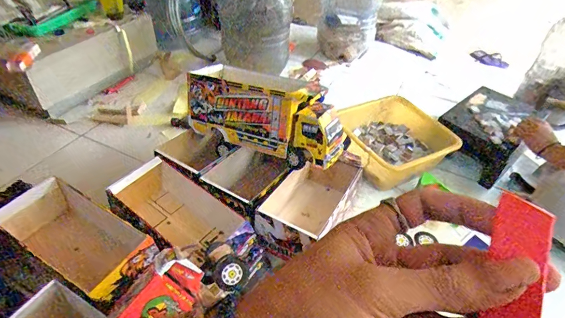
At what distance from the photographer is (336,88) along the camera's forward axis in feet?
4.291

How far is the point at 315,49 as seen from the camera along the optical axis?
143.1 centimetres

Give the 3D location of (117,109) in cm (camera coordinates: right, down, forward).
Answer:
(-56.9, -17.1, 123.1)

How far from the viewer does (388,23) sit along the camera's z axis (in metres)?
1.560

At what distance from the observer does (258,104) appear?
2.322ft

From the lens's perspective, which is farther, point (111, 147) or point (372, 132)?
point (111, 147)

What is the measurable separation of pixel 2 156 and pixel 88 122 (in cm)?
25.4

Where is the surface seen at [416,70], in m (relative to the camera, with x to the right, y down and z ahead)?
(0.525, -0.346, 1.393)

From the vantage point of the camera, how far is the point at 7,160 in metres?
1.075

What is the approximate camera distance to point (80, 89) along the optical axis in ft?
3.902

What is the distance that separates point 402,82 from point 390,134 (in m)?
0.418

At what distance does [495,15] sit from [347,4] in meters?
1.401

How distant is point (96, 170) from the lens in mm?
1183

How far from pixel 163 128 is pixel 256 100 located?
0.547 meters

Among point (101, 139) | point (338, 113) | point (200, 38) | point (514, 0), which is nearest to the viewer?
point (338, 113)

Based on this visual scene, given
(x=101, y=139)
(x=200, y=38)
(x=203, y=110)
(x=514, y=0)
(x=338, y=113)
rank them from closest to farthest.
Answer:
(x=203, y=110), (x=338, y=113), (x=101, y=139), (x=200, y=38), (x=514, y=0)

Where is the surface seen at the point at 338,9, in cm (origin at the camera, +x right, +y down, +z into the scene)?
(21.0, -56.0, 134.3)

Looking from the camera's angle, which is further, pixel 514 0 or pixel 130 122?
pixel 514 0

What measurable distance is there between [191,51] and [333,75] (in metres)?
0.599

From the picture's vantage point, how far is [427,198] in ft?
0.653

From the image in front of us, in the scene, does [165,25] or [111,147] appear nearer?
[111,147]

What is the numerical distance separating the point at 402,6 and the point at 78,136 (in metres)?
1.374

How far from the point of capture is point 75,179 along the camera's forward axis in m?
1.185
